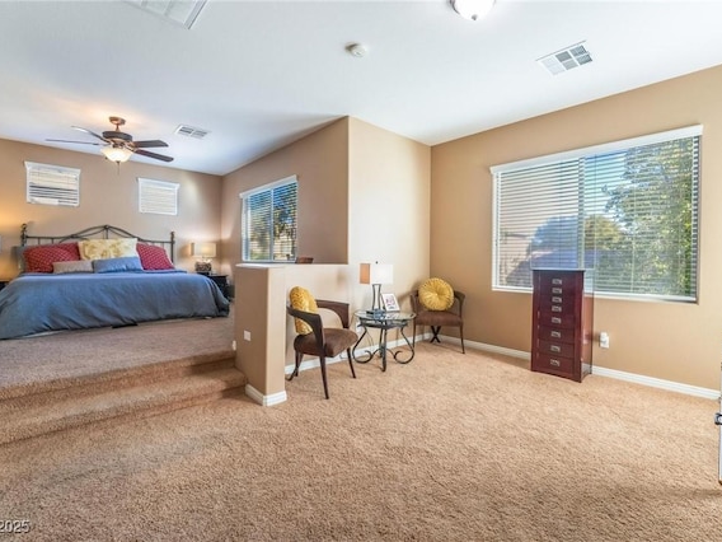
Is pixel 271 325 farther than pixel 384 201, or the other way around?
pixel 384 201

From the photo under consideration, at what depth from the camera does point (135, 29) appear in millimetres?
2582

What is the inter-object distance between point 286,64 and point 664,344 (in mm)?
4354

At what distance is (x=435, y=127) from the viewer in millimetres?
4431

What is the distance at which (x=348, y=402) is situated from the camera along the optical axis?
288cm

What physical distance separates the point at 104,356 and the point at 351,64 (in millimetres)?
3391

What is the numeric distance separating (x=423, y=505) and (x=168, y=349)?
2755mm

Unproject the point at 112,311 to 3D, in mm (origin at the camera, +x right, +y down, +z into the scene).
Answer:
(-3021, 488, 4168)

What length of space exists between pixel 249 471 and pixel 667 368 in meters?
3.75

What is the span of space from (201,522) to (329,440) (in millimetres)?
875

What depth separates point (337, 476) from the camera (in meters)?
1.91

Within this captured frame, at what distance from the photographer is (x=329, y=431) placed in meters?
2.39

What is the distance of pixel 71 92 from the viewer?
11.6ft

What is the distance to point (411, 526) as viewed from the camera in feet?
5.10

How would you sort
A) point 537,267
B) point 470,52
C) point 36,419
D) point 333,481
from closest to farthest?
point 333,481
point 36,419
point 470,52
point 537,267

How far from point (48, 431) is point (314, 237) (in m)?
3.19

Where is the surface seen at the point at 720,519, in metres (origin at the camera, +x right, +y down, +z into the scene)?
(1.69, 1.17, 1.58)

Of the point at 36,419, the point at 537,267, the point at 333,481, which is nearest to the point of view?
the point at 333,481

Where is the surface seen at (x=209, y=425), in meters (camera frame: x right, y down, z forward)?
(-1.10, 1.12, 2.47)

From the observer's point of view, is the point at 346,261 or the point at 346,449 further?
the point at 346,261

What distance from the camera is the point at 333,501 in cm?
171

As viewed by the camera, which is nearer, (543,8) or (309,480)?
(309,480)

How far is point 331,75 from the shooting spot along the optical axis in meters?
3.20
